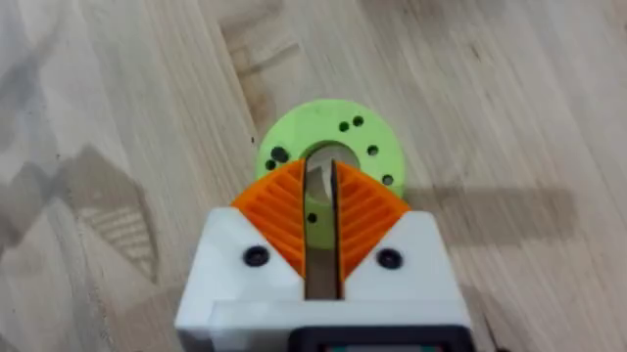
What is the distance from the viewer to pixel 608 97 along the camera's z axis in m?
0.216

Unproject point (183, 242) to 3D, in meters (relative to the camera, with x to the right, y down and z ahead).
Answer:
(-0.087, 0.046, 0.232)

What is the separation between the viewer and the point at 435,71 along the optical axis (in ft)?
0.754

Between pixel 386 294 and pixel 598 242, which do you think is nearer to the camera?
pixel 386 294

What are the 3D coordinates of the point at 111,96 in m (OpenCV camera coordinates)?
(-0.146, -0.053, 0.253)

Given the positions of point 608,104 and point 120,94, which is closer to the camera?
point 608,104

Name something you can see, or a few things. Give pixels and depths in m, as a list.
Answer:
- green disc [328,147]: 0.216 m

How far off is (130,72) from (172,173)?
81 millimetres

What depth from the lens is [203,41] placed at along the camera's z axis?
0.822ft

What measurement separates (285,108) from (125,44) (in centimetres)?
12.8

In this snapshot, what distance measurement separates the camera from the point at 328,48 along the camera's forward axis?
0.240 metres

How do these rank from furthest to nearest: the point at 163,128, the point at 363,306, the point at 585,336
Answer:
the point at 163,128 → the point at 585,336 → the point at 363,306

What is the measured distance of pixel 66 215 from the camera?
245 millimetres

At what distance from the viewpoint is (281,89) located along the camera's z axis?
0.239m

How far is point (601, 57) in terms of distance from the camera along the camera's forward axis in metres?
0.220

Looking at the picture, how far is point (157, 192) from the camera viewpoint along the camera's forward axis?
0.784ft

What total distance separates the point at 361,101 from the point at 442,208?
8.4 centimetres
